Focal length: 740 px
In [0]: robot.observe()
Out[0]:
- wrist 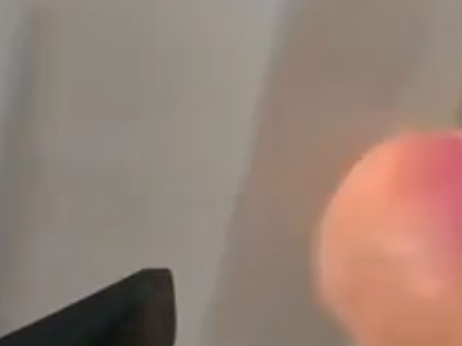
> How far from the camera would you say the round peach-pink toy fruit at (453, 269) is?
approx. 14.3 centimetres
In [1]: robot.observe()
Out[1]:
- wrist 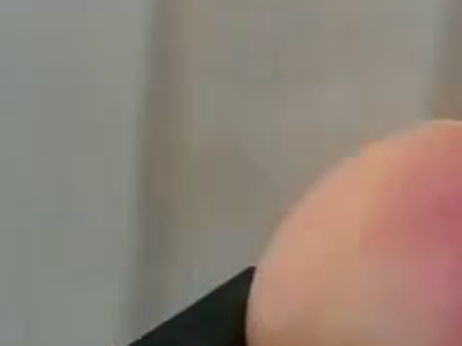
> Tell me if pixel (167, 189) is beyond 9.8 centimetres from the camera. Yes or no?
yes
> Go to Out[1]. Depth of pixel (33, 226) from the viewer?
approx. 15.0 centimetres
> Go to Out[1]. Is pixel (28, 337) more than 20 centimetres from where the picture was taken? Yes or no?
no
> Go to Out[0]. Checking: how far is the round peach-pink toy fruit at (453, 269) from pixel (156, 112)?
approx. 7.8 centimetres
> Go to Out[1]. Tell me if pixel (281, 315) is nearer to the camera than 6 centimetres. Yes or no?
no
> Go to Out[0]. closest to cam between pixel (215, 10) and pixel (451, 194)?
pixel (451, 194)
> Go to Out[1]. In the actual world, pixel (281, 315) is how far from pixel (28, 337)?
approx. 8.8 centimetres
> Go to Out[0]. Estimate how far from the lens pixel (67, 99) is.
approx. 17.4 centimetres
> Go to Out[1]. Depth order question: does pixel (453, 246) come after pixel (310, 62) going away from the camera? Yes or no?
no
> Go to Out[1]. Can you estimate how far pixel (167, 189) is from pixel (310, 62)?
approx. 3.7 centimetres
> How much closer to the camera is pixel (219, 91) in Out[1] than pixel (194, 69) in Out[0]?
3.3 centimetres
